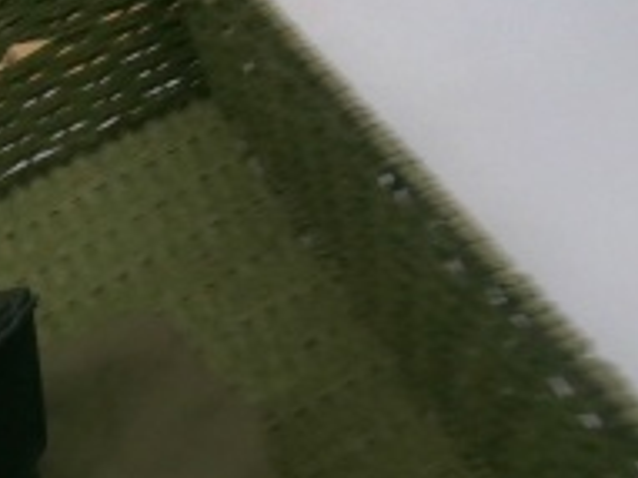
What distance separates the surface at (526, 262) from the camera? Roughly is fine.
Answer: Roughly 31 centimeters from the viewpoint.
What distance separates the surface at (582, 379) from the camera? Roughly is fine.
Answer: Roughly 16 centimeters from the viewpoint.
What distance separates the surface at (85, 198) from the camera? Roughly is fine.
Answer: Roughly 35 centimeters from the viewpoint.
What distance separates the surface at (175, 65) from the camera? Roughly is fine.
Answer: Roughly 37 centimeters from the viewpoint.
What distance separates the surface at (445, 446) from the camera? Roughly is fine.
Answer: Roughly 26 centimeters from the viewpoint.
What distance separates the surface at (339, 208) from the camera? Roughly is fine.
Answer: Roughly 26 centimeters from the viewpoint.
